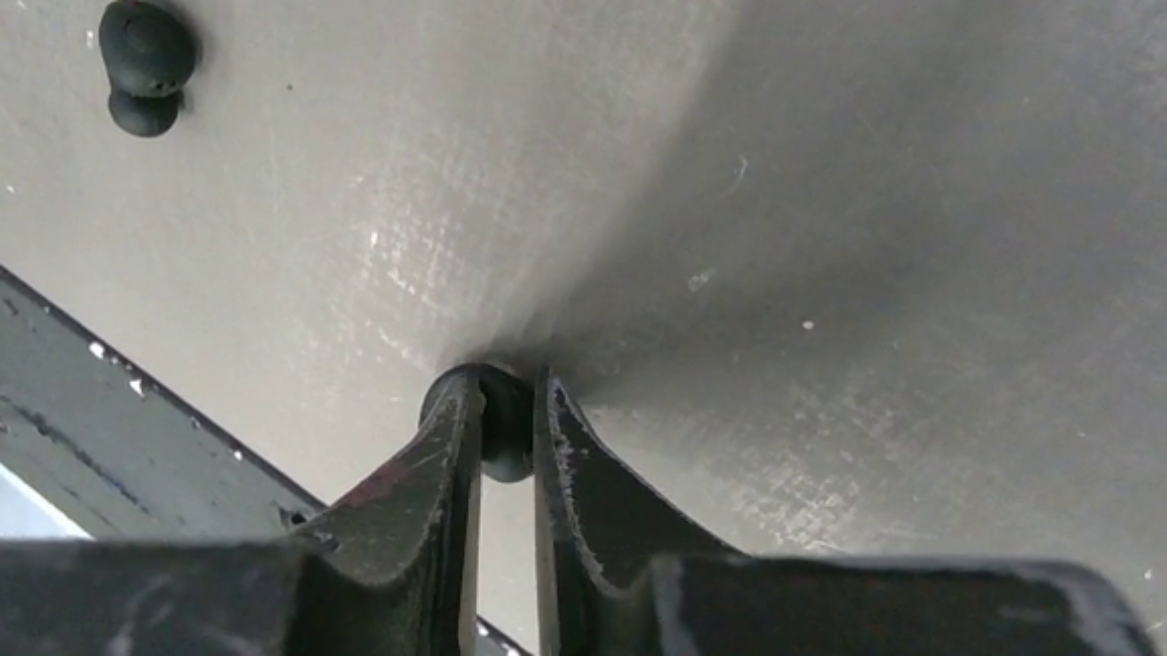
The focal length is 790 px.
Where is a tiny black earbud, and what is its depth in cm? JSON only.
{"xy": [150, 47], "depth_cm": 14.2}
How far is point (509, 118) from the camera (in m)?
0.12
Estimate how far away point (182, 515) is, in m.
0.26
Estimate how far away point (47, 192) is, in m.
0.20
